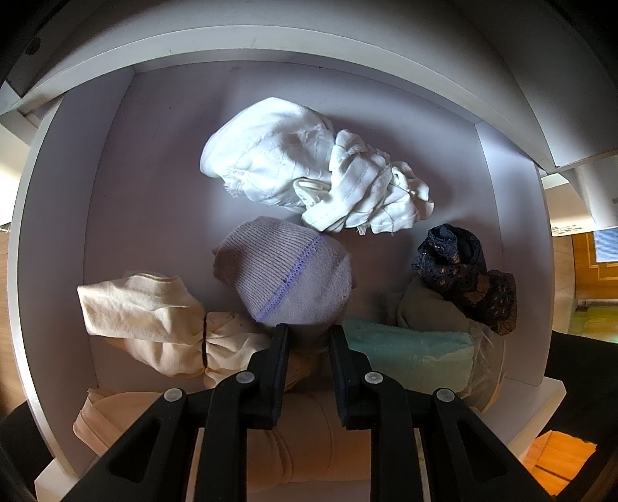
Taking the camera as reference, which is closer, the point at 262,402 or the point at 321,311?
the point at 262,402

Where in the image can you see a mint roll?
[410, 351]

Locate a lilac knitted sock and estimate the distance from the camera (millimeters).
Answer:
(286, 270), 116 millimeters

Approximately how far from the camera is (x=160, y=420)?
0.055 metres

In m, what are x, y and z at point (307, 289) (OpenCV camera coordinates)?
(0.000, 0.010, 0.114)

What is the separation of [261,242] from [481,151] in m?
0.417

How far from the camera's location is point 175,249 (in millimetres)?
167

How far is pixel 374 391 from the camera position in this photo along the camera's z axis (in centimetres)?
7.1

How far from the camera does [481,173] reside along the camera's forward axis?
0.283 metres

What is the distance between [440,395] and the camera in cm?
6.7

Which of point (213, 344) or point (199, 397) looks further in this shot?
point (213, 344)

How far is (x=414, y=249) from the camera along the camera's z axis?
0.749ft

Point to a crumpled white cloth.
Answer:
(301, 166)

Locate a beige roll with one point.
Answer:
(305,444)

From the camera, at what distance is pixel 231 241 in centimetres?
12.1

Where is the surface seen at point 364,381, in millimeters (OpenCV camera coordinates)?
(21, 41, 77)

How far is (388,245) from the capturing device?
219mm

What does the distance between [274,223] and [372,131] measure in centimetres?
19.2

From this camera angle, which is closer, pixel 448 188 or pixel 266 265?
pixel 266 265
